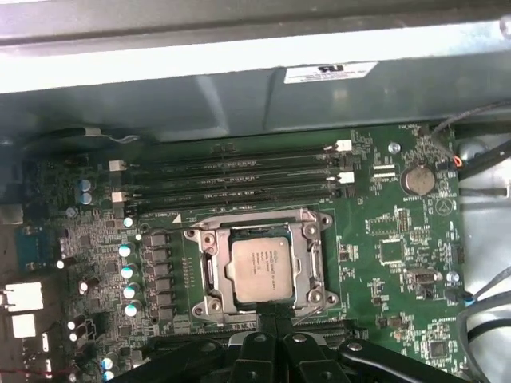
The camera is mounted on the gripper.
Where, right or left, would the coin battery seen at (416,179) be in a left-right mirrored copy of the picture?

Left

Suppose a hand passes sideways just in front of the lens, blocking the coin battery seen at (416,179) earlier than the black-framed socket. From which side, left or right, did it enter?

Right

